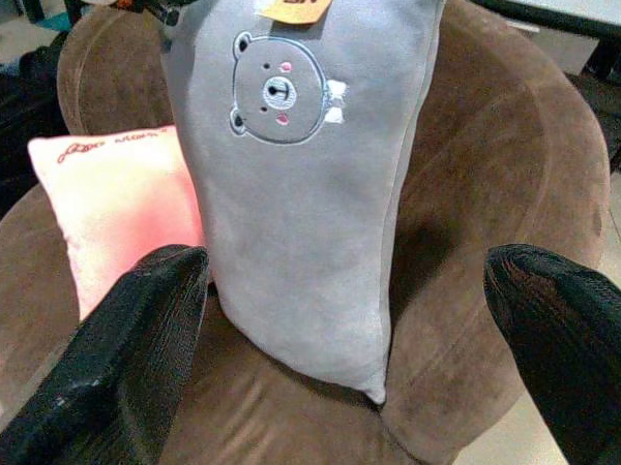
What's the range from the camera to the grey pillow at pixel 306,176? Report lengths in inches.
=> Approx. 12.8 inches.
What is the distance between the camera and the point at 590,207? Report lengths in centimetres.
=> Approx. 41.3 centimetres.
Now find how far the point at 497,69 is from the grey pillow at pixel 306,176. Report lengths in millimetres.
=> Approx. 353 millimetres.
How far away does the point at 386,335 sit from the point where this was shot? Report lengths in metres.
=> Approx. 0.423 metres.
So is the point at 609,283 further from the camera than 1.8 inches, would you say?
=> Yep.
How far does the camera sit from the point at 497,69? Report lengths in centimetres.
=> Approx. 52.6 centimetres.
